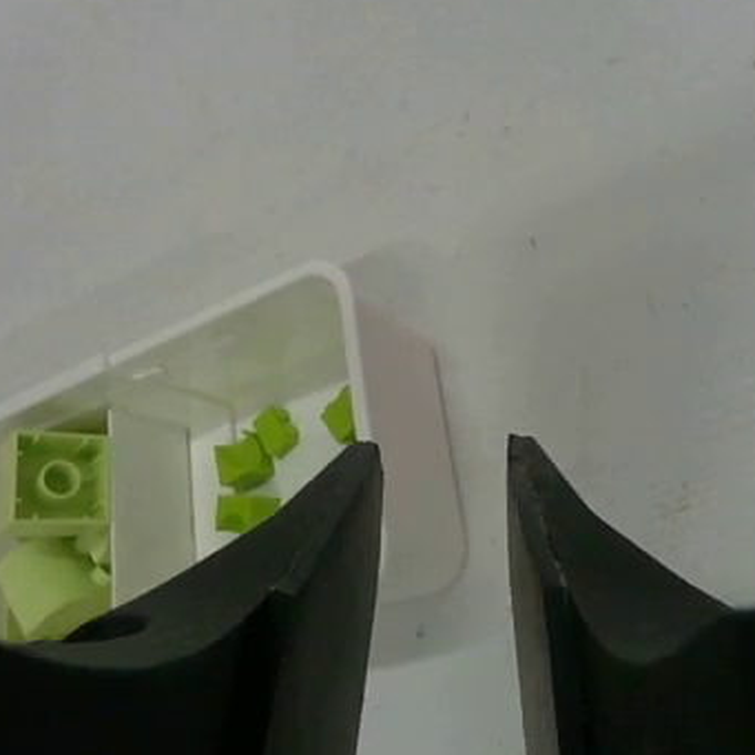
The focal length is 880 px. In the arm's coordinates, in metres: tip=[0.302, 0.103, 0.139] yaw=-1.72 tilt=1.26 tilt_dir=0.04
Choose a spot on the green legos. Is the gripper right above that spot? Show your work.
Green legos: at (249, 463)
Where the gripper would land: (670, 529)
Offset right in the image ≈ -0.146 m
Offset up in the image ≈ 0.033 m
Image right, in the arm's axes = (cos(yaw), sin(yaw)) = (cos(-1.72), sin(-1.72)) = (-0.149, -0.989)
Image up, in the arm's axes = (-sin(yaw), cos(yaw)) = (0.989, -0.149)
Move = offset right · image right + offset up · image up = -0.146 · (-0.149, -0.989) + 0.033 · (0.989, -0.149) = (0.054, 0.139) m
Target = tip + move = (0.302, 0.103) + (0.054, 0.139) = (0.356, 0.242) m
Distance to move = √(0.054² + 0.139²) = 0.149 m
Lined up (within 0.02 m)? 0.149 ≥ 0.02, so no
